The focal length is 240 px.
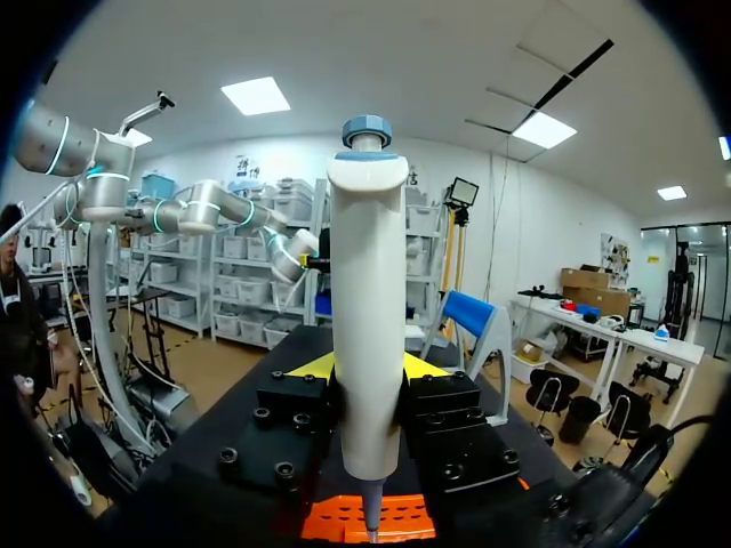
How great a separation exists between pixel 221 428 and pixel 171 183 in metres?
4.006

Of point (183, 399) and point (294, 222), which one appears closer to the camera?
point (183, 399)

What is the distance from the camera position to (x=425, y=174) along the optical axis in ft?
8.821

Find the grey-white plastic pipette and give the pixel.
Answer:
[366,343]

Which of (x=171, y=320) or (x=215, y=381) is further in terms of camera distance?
(x=171, y=320)

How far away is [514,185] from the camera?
2.687 metres

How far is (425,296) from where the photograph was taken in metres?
2.664

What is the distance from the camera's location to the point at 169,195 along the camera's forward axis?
2597 mm

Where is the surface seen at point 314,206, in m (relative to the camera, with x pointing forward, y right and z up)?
(2.189, -0.527, 0.574)

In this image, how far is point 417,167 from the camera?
105.81 inches

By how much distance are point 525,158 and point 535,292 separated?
72.73 inches

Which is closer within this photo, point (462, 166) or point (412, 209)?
point (412, 209)

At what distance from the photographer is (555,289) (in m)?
2.712

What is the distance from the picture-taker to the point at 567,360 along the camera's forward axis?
215.4 cm

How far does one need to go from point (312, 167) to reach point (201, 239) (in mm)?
1561

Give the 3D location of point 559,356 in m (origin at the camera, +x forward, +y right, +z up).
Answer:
(2.281, 2.481, -1.185)

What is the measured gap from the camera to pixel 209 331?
97.39 inches

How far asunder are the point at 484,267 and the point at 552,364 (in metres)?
1.478
